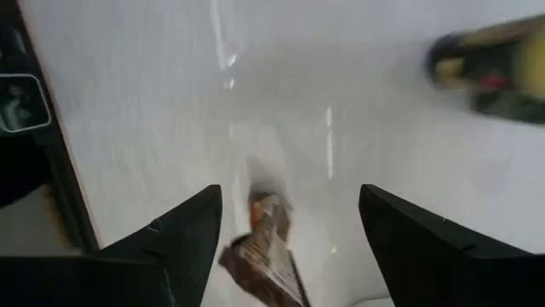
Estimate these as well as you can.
How far is the spot at column 397, row 153 from me, looking through this camera in cm? Tell me briefly.
Answer: Maybe 26.8 cm.
distance camera the pouch at column 265, row 251
[cm] Tell me briefly.
Answer: That's 20.5 cm.
please estimate depth for the spot at column 109, row 223
[cm] Tell me briefly.
Answer: 27.9 cm from the camera.
How much distance separates the camera from the spot at column 368, row 95 in cm? Tell me briefly.
Answer: It's roughly 25.3 cm from the lens.
i need the depth for the spot at column 224, row 125
[cm] Tell me briefly.
Answer: It's roughly 25.7 cm from the lens.
